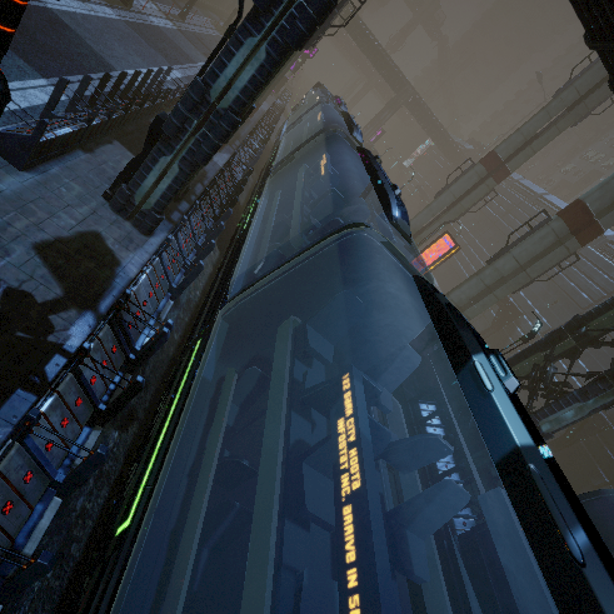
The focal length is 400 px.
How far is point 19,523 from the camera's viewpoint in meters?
4.22

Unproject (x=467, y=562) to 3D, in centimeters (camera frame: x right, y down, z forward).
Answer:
(318, 512, 793)

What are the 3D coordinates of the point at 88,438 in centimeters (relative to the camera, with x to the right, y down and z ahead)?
(-325, 195, 571)

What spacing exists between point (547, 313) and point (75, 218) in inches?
1355

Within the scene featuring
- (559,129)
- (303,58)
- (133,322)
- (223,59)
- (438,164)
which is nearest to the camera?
(133,322)

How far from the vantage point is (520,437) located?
9.22ft

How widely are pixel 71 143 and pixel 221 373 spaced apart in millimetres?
7292

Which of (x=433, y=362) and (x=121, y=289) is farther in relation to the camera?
(x=433, y=362)

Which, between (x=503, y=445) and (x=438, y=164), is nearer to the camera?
(x=503, y=445)

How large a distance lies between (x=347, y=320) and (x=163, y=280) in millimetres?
5078

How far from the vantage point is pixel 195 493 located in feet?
12.5

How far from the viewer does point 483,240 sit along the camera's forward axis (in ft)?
149

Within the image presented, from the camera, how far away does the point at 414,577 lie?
3574mm

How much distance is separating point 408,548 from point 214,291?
6302 mm

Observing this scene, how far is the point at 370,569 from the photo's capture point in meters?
1.92

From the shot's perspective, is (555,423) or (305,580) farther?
(555,423)

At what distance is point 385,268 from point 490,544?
688 cm

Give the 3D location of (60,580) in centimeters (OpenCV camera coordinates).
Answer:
(-330, 366, 507)

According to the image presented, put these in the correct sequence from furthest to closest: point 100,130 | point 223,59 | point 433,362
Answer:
point 433,362 → point 100,130 → point 223,59

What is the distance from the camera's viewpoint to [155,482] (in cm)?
423

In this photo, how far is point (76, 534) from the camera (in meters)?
5.49

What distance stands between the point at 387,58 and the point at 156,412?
60708 millimetres

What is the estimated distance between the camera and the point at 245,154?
1920 centimetres
